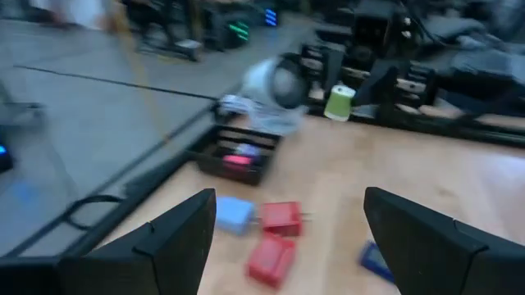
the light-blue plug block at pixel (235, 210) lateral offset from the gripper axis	5.3 centimeters left
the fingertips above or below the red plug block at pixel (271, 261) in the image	above
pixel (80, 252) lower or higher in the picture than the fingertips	lower
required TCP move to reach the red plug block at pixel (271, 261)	0.3 centimeters left, 17.6 centimeters down and 15.4 centimeters forward
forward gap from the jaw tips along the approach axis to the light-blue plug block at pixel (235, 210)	23.7 centimeters
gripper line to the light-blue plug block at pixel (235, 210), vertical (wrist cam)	15.8 centimeters down
